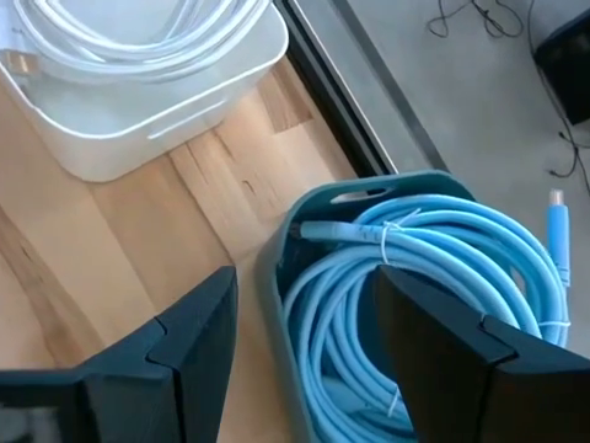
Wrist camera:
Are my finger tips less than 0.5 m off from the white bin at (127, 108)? Yes.
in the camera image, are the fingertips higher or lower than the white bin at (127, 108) Lower.
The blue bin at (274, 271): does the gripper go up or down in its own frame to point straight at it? Down.
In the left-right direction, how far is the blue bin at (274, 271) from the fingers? Left 0.012 m.
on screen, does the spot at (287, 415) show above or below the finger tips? Below.
